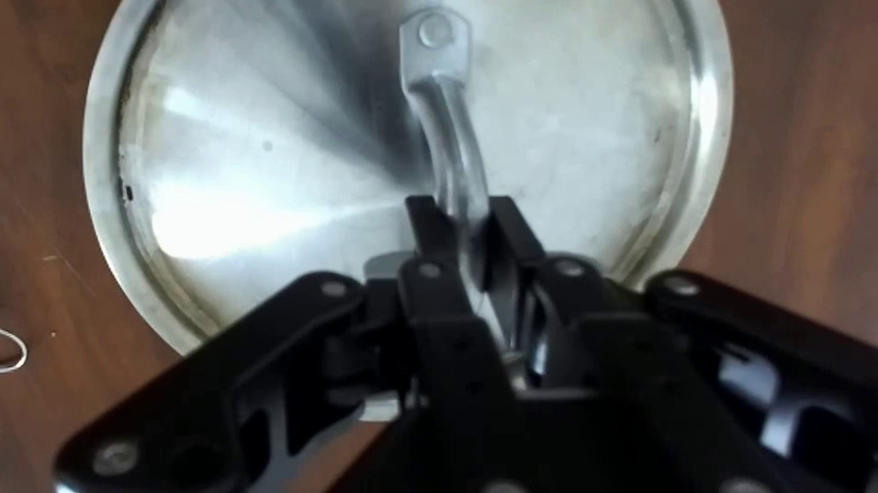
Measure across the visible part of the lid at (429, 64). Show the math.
Physical size ≈ 17.2 cm
Opposite edges: (85, 120), (722, 18)
Size in the image = √((722 − 85)² + (120 − 18)²) = 645 px
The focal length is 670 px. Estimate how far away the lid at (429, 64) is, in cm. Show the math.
Distance = focal length × physical size ÷ size in the image = 670 × 17.2 ÷ 645 = 17.9 cm
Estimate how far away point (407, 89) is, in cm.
17.5
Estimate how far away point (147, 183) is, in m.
0.18
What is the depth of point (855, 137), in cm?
26.8
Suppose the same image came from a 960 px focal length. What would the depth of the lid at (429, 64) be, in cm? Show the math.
Distance = focal length × physical size ÷ size in the image = 960 × 17.2 ÷ 645 = 25.6 cm
